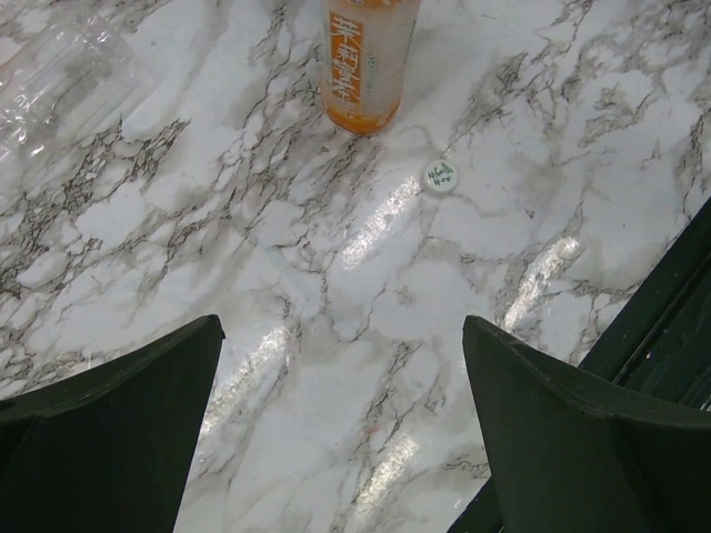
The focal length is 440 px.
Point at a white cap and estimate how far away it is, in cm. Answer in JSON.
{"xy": [440, 178], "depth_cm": 35.9}
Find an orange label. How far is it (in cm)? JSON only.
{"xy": [347, 32], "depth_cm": 25.0}
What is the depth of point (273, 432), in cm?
32.8
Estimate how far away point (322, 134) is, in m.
0.371
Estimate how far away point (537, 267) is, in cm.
36.1
